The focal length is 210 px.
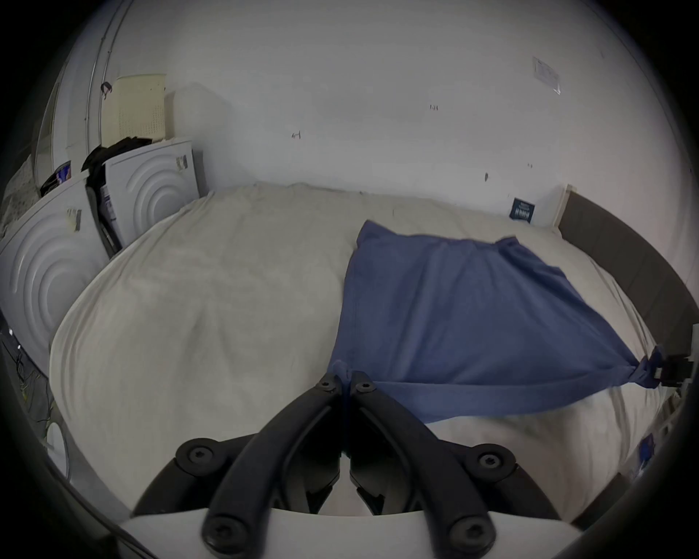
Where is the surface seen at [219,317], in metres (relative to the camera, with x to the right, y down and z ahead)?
(-0.189, 0.054, 0.261)

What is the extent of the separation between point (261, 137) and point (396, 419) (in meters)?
1.200

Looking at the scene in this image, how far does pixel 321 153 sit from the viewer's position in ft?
2.883

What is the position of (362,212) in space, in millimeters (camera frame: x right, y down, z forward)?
(39, -211, 622)

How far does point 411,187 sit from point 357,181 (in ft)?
0.886

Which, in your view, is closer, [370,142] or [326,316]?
[326,316]

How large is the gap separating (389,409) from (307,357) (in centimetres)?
17.8

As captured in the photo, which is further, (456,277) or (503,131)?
(503,131)

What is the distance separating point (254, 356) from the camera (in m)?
0.223

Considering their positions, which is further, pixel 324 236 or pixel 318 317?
pixel 324 236

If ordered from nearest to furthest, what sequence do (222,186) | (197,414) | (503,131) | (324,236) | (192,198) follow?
1. (197,414)
2. (324,236)
3. (503,131)
4. (192,198)
5. (222,186)

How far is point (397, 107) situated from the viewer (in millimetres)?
707

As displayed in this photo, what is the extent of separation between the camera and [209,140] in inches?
32.81

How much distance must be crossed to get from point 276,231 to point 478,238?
0.577 metres

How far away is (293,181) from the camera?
0.974m

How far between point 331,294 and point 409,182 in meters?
0.847

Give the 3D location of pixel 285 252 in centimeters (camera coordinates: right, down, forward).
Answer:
(-12.9, -5.8, 40.5)

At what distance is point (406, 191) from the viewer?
94.9cm

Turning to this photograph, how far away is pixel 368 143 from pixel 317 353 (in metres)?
0.946

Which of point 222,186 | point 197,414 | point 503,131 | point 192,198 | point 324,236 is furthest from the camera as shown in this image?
point 222,186

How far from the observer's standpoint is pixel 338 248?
0.428 meters

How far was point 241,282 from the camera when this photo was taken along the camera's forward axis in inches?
12.71

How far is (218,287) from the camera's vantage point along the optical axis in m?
0.309
